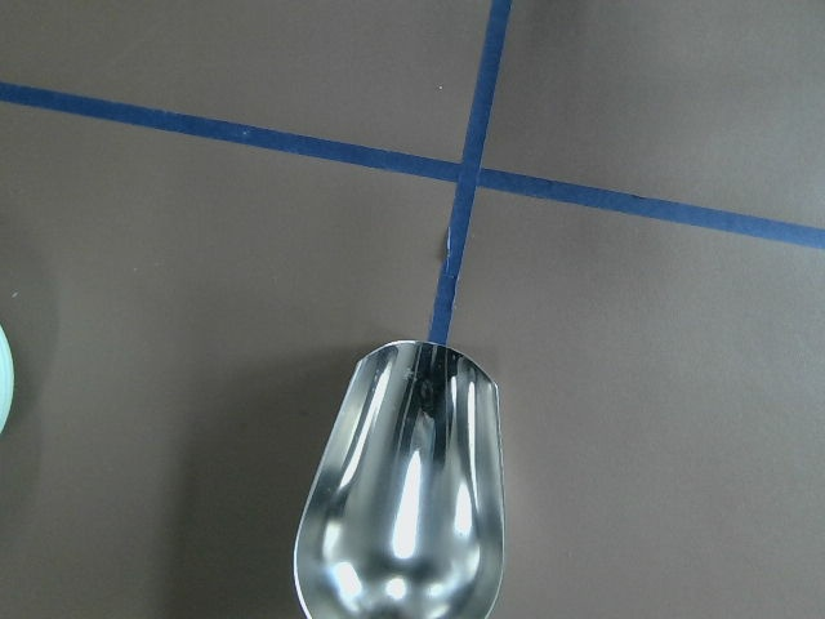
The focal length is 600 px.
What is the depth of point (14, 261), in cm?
31.5
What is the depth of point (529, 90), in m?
0.308
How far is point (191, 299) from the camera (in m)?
0.314
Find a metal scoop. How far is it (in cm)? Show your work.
Pixel: (400, 540)
Edge pixels: (315, 480), (502, 480)
Size in pixels = 502 - 315 = 187 px
Real size ≈ 9.3 cm
Depth = focal length * real size / size in pixels = 600 * 9.3 / 187 = 29.8 cm
